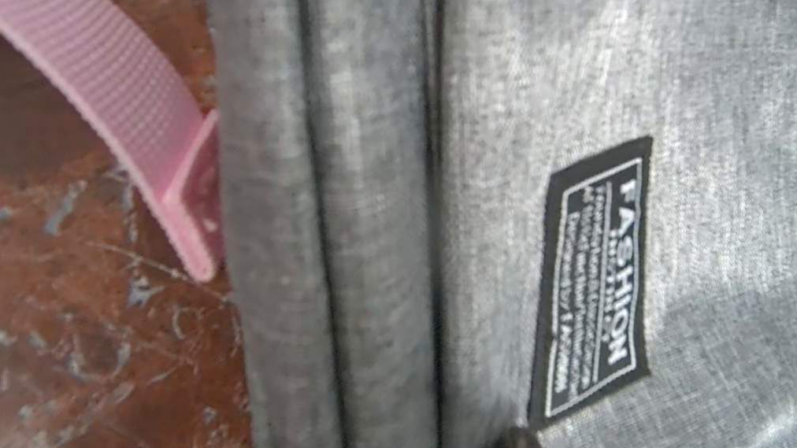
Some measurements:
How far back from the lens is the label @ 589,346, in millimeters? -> 111
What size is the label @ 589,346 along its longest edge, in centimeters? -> 5.2
